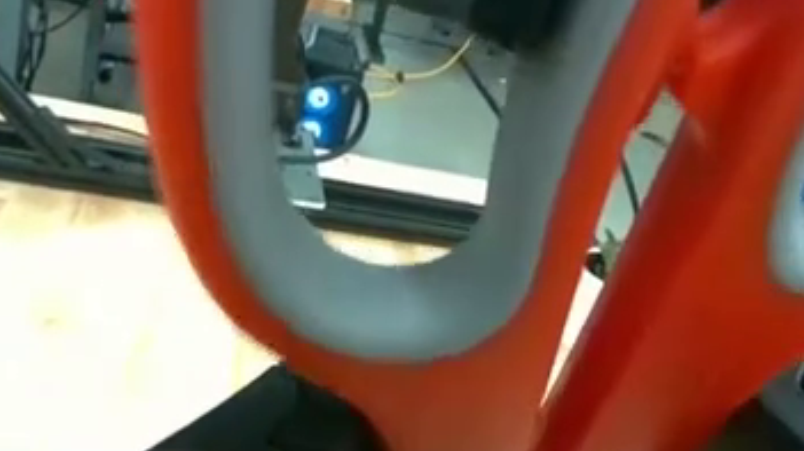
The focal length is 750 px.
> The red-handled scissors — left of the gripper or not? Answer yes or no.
no
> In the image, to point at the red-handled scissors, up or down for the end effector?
up
